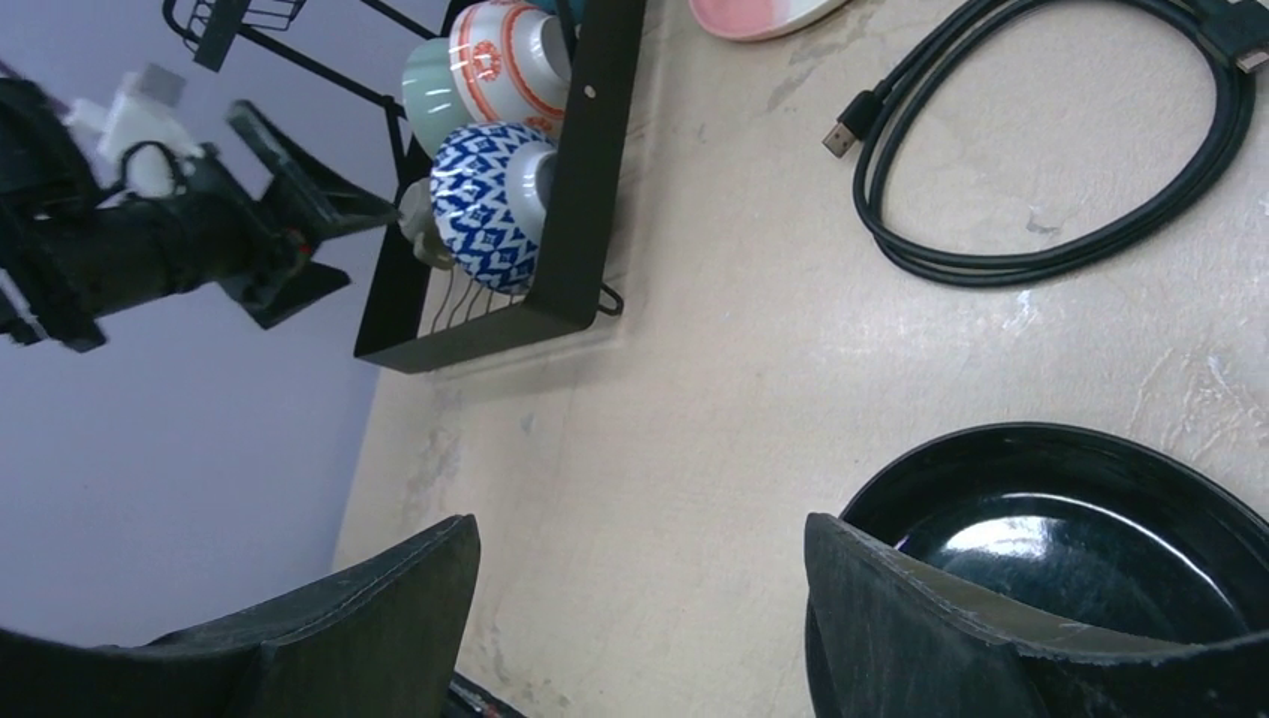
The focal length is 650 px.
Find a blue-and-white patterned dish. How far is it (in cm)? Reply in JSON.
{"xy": [496, 157], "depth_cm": 39.0}
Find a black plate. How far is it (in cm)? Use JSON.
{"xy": [1046, 509], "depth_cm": 21.3}
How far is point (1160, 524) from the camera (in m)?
0.19
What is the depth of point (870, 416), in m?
0.27
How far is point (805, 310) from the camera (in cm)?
31.4
